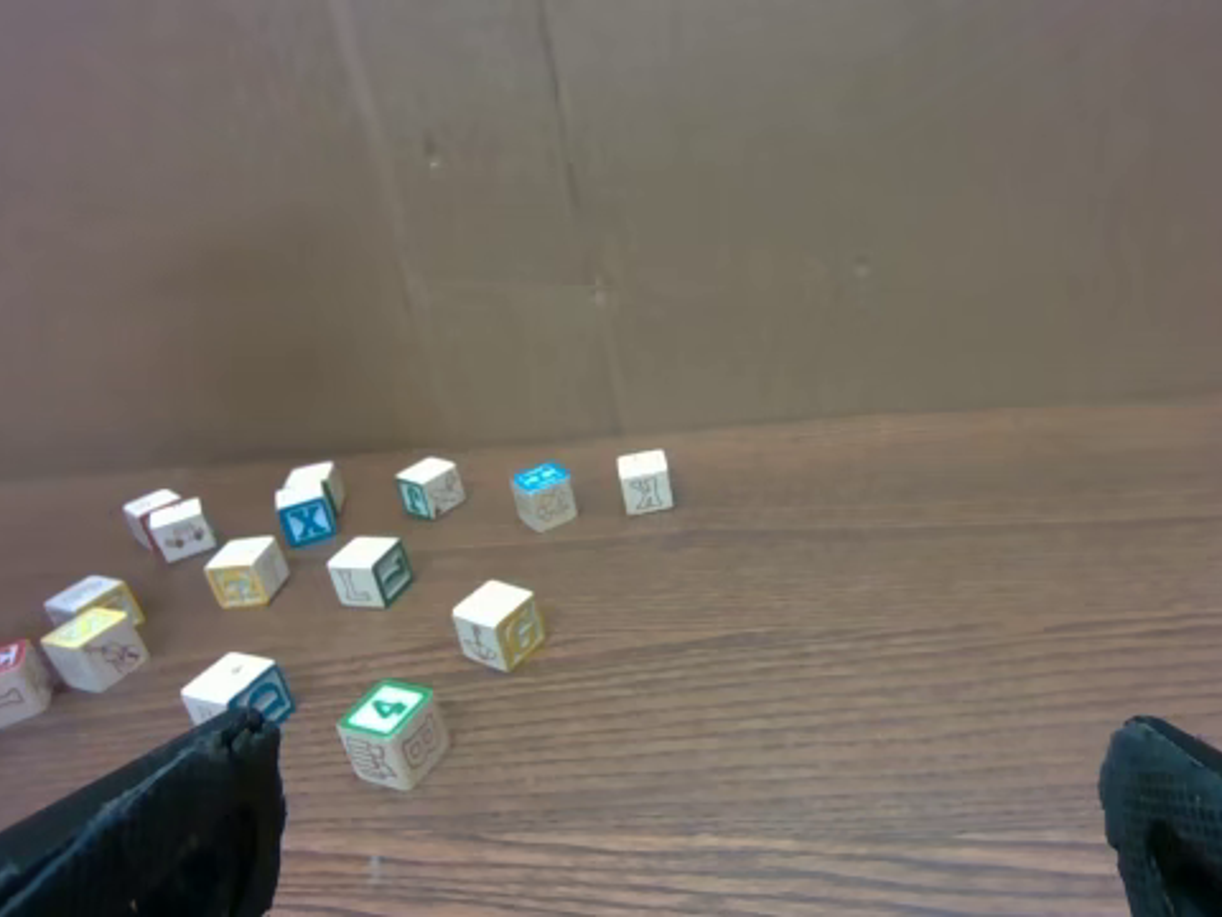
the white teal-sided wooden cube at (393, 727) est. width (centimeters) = 4.4
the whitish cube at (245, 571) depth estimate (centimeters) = 48.1
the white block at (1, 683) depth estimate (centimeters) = 41.0
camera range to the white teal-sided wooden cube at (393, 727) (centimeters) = 33.5
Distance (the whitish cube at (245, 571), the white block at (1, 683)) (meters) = 0.119
